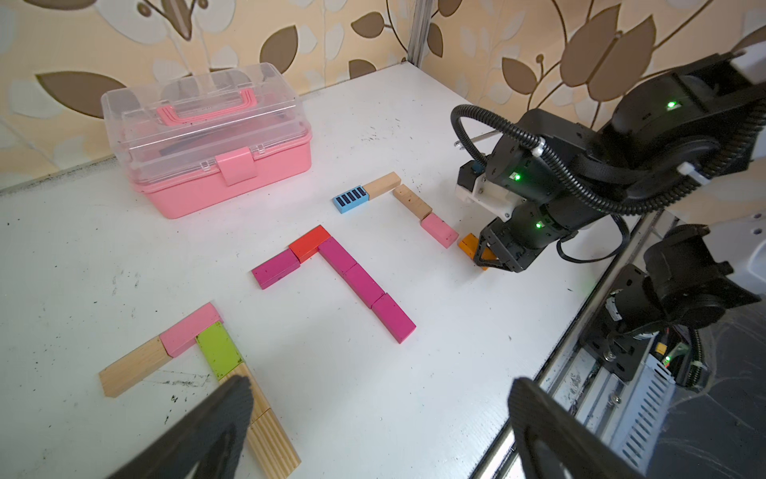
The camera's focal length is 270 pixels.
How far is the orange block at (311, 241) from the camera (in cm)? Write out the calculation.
Actual span ≈ 5.7 cm
Edge pixels: (295, 254), (326, 231)
Apparent span = sqrt((326 - 295)^2 + (254 - 231)^2) = 39 px
Distance from the camera = focal length * actual span / apparent span = 270 * 5.7 / 39 = 39.5 cm
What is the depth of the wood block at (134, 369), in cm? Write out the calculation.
Actual span ≈ 3.3 cm
Edge pixels: (125, 355), (141, 379)
Apparent span = sqrt((141 - 125)^2 + (379 - 355)^2) = 29 px
Distance from the camera = focal length * actual span / apparent span = 270 * 3.3 / 29 = 30.7 cm
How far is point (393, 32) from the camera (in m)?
0.749
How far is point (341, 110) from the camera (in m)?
0.628
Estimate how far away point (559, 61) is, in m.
0.583
